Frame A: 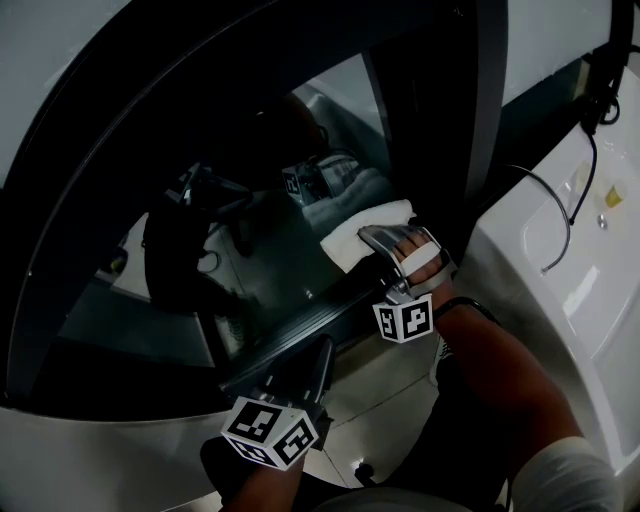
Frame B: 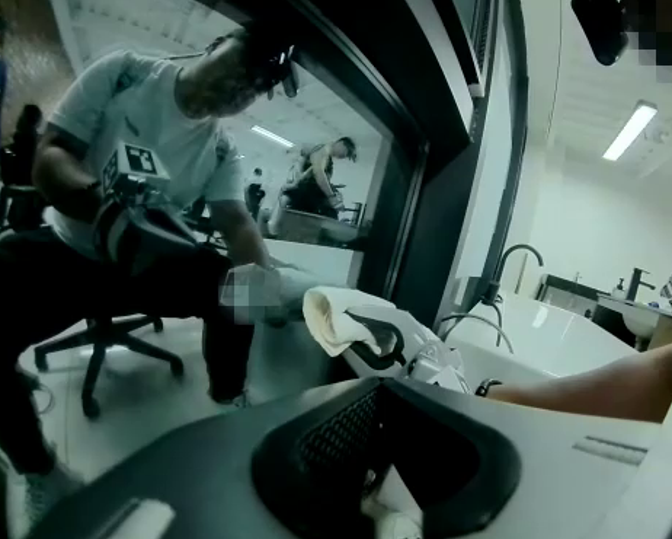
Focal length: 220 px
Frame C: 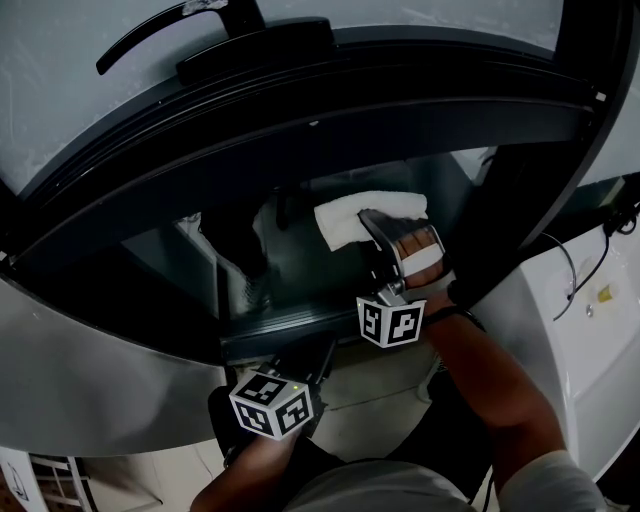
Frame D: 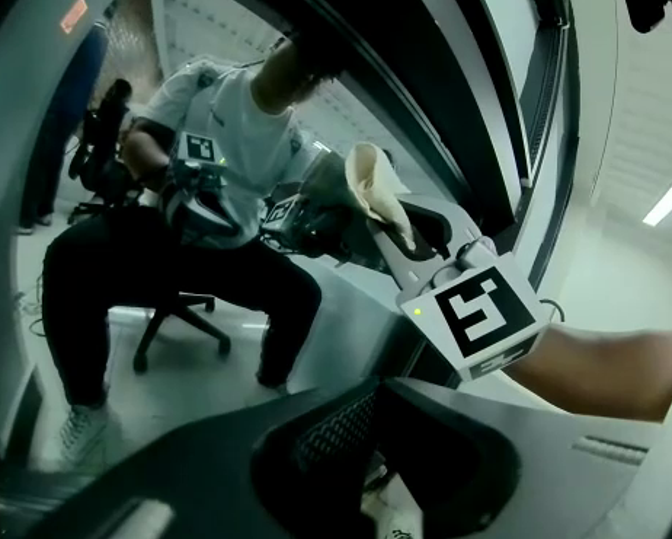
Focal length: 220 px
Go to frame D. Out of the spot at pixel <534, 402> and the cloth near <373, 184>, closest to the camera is the cloth near <373, 184>.
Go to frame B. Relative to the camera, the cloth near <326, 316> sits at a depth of 23.4 cm.
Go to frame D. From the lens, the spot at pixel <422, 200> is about 20.8 cm away.
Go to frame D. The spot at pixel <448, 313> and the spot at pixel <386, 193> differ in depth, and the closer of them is the spot at pixel <448, 313>.
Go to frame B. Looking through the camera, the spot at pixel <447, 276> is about 35.3 cm away.
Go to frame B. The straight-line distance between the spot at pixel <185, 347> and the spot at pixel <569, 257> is 375.0 cm.
